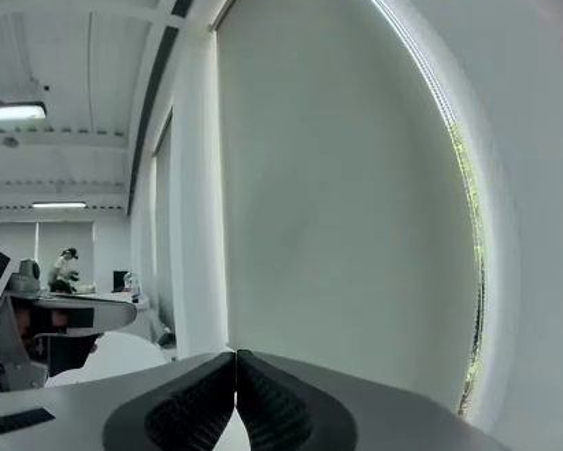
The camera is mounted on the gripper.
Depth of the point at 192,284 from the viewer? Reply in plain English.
Roughly 76.1 centimeters.

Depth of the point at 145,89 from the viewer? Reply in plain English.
Roughly 158.9 centimeters.

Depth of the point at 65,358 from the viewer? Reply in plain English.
Roughly 11.0 centimeters.

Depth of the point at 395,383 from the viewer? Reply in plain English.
Roughly 32.0 centimeters.

